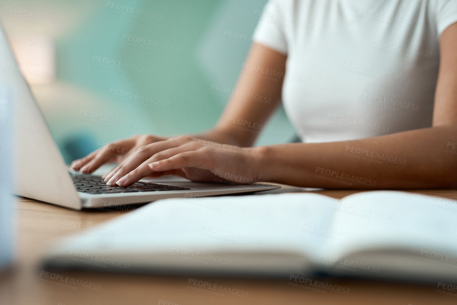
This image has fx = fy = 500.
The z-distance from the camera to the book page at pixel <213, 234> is 0.274 m.
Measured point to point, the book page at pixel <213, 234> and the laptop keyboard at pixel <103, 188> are 0.173 m apart.
